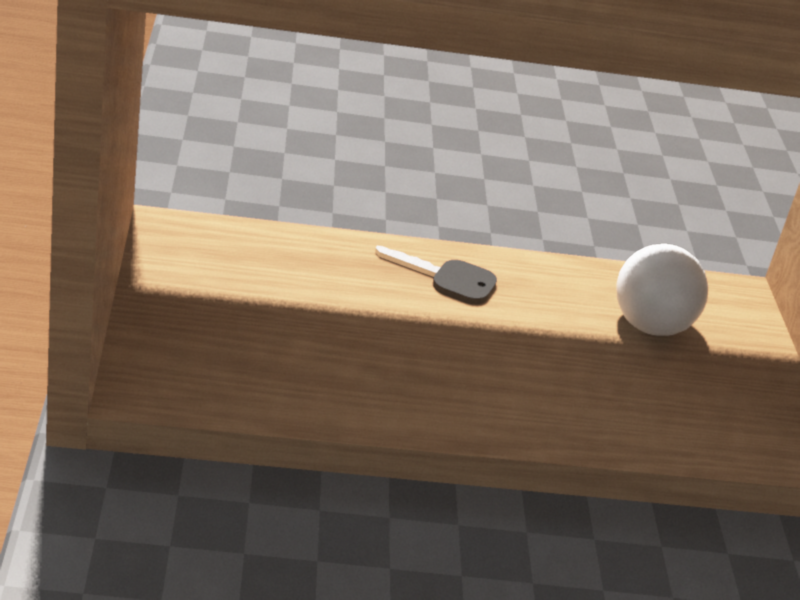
The surface at column 284, row 285 has a depth from the camera of 0.653 metres.
The camera sees the surface at column 193, row 346 at a depth of 0.607 metres.
Relative to the ball at column 662, row 290, the surface at column 305, row 151 is further back by 0.144 metres.
In camera coordinates, the surface at column 230, row 236 has a depth of 0.678 metres.
The scene depth at the surface at column 94, row 401 is 0.569 metres.
The estimated depth of the surface at column 22, row 166 from the camera is 2.199 metres.
